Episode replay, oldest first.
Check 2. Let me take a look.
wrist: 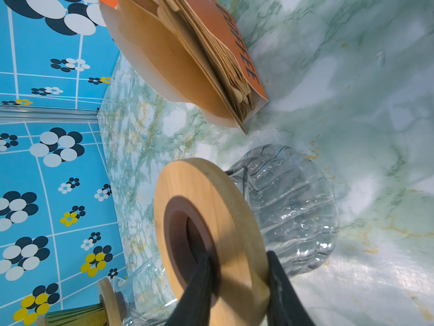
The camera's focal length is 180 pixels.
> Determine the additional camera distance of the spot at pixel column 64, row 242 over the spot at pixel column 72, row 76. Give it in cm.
10.1
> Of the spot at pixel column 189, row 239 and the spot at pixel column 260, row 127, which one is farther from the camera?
spot at pixel column 260, row 127
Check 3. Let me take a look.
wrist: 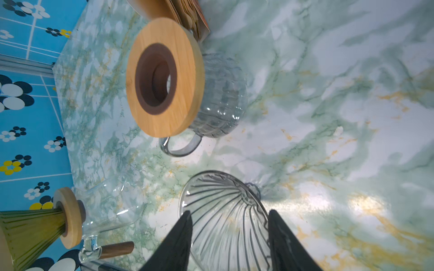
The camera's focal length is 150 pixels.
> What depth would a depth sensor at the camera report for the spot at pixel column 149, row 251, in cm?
35.8
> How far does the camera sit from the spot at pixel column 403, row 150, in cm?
13.8
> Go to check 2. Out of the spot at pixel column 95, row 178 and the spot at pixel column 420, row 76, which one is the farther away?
spot at pixel column 95, row 178
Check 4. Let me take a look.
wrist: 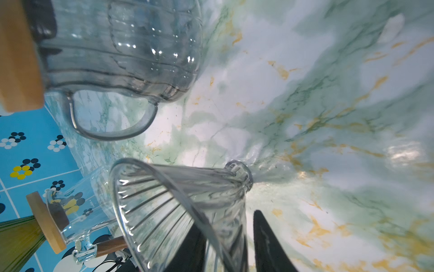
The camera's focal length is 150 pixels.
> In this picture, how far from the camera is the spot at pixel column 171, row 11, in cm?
9.7
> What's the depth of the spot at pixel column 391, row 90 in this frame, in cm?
7.6
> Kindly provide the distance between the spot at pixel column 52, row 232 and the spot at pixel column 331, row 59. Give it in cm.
37.8
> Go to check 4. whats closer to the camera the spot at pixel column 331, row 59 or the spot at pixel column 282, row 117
spot at pixel column 331, row 59
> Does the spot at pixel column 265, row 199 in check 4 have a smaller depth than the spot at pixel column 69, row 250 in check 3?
yes
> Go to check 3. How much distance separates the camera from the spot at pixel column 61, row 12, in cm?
47.5
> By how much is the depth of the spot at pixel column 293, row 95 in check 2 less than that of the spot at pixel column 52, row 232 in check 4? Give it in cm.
6.1
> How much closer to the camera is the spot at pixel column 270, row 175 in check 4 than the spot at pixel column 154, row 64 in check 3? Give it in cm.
2.1
